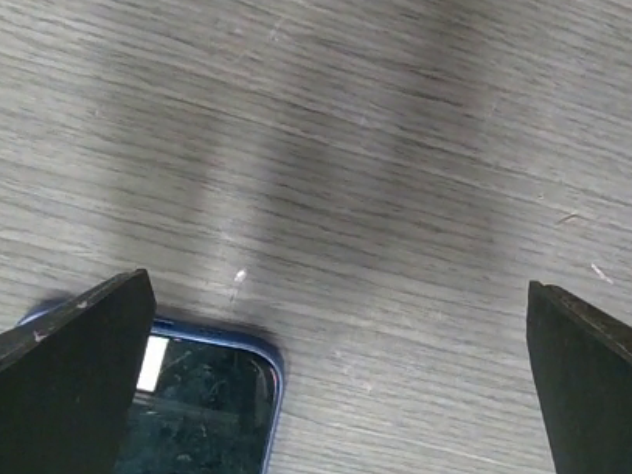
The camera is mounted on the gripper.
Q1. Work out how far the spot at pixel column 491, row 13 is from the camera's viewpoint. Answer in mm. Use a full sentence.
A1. The spot at pixel column 491, row 13 lies at roughly 156mm from the camera.

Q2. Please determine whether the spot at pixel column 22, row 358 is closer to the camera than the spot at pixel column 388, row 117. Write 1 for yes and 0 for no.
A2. 1

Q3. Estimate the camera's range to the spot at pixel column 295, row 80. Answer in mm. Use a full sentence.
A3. From the viewpoint of this photo, the spot at pixel column 295, row 80 is 161mm away.

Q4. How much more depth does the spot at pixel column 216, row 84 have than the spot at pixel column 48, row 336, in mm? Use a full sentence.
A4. The difference in camera distance, the spot at pixel column 216, row 84 minus the spot at pixel column 48, row 336, is 55mm.

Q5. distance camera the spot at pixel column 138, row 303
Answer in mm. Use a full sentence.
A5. Along the camera's viewing axis, the spot at pixel column 138, row 303 is 149mm out.

